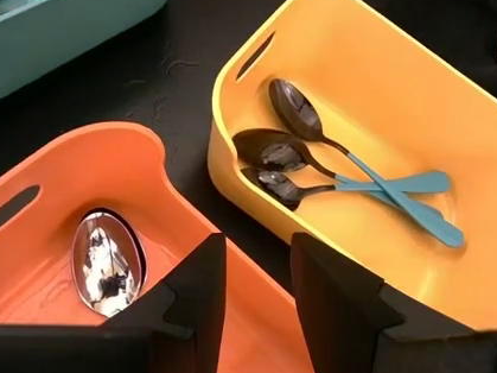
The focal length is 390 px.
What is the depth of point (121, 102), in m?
0.263
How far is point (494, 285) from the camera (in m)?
0.224
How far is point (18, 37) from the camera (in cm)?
19.2
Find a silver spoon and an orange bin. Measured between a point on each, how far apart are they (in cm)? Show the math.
Silver spoon: pixel (108, 260), depth: about 19.6 cm
Orange bin: pixel (6, 285), depth: about 19.0 cm
Difference in the image plane: about 5.1 cm
Depth difference = 19.6 - 19.0 = 0.6 cm
Total distance = sqrt(difference in the image plane^2 + depth difference^2) = sqrt(5.1^2 + 0.6^2) = 5.1 cm
